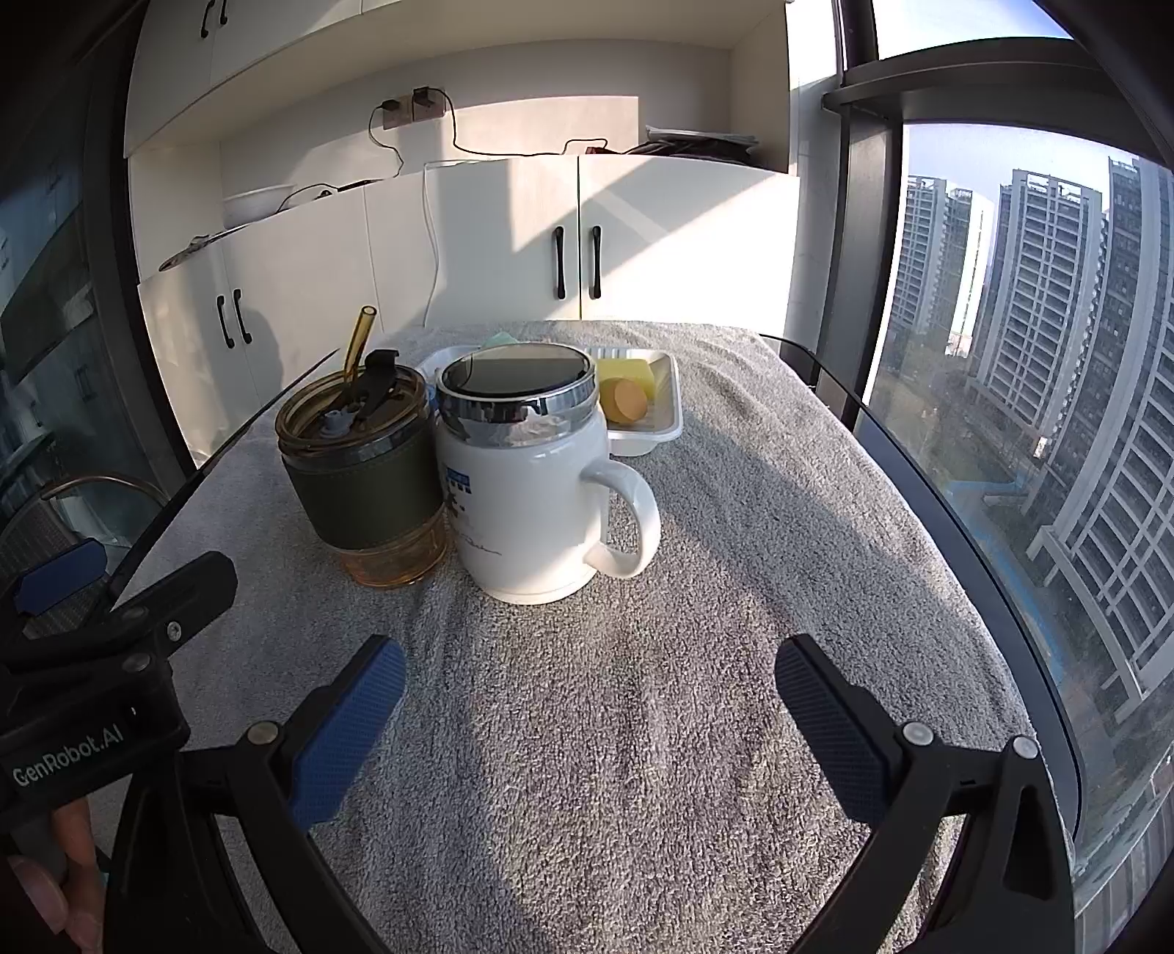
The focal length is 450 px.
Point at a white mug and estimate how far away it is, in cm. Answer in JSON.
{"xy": [527, 478], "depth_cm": 19.3}
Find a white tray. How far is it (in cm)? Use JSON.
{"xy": [629, 442], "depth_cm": 33.3}
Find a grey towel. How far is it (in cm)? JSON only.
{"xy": [593, 770], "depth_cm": 17.0}
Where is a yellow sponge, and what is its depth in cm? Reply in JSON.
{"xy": [646, 382], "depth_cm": 41.5}
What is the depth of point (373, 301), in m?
0.718
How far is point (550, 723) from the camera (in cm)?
18.8
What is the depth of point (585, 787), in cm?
16.4
